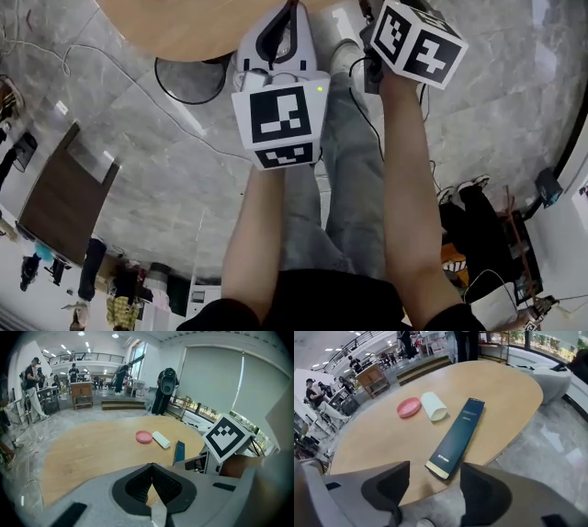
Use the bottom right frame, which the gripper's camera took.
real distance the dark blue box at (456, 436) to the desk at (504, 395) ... 0.200 m
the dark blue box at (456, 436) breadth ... 0.042 m
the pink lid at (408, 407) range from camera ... 0.283 m
